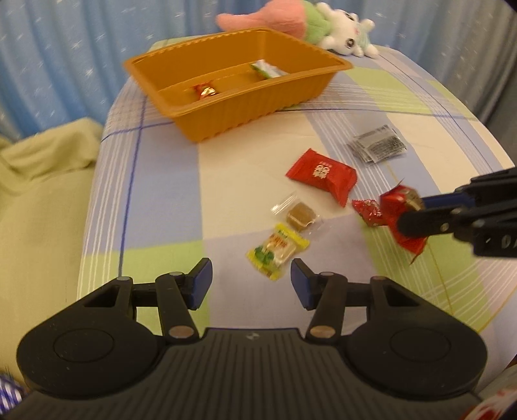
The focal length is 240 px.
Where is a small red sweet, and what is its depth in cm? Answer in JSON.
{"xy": [315, 169], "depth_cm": 22.8}
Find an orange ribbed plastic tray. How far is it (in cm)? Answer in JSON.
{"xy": [165, 73], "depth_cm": 32.4}
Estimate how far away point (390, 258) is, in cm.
19.7
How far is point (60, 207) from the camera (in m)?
0.610
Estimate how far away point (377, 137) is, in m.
0.262
